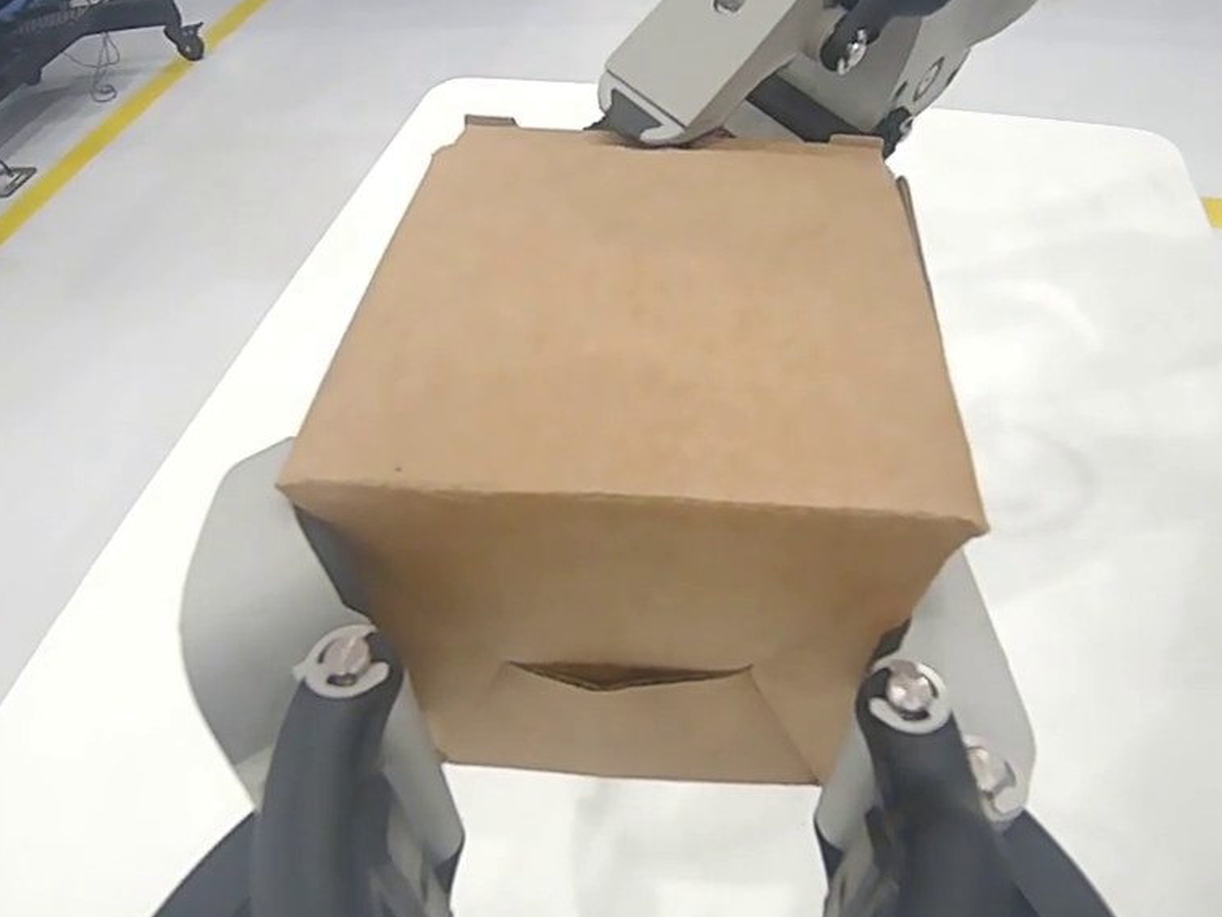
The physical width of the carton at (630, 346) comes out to 7.9 centimeters.
